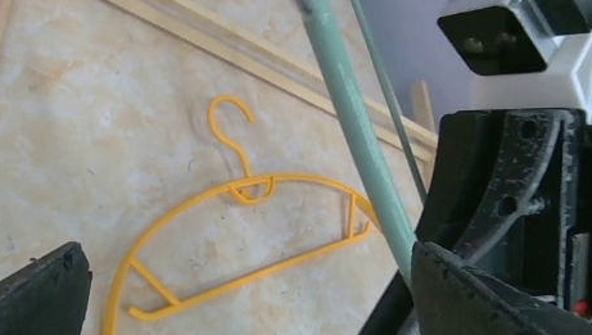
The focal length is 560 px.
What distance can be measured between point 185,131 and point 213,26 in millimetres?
119

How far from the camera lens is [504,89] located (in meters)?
0.26

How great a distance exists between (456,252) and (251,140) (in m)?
0.39

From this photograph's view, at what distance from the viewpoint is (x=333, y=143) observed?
2.271 feet

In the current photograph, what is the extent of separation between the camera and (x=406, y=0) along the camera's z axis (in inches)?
36.18

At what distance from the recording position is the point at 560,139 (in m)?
0.23

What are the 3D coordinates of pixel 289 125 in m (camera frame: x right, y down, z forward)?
(-0.009, -0.049, 0.649)

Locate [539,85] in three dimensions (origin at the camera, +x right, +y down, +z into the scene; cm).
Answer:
(10.5, -3.5, 25.0)

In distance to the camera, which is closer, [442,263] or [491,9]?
[442,263]

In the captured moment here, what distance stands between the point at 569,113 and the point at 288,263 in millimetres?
360

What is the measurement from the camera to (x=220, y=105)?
0.58 m

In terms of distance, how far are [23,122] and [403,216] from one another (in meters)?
0.33

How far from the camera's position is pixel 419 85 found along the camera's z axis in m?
0.89

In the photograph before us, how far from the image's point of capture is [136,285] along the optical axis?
0.43 m

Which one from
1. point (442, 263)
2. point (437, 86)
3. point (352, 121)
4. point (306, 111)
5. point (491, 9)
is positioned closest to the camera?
point (442, 263)

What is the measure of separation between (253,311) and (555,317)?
1.399ft

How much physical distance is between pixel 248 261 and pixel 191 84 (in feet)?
0.62

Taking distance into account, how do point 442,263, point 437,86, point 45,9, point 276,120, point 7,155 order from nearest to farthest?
point 442,263 → point 7,155 → point 45,9 → point 276,120 → point 437,86

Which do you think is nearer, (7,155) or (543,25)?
(543,25)

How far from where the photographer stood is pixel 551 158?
231 mm

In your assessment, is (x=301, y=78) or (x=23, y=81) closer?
(x=23, y=81)

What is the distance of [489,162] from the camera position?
24.8 cm

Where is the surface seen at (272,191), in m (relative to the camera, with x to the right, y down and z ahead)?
(-0.026, 0.026, 0.582)
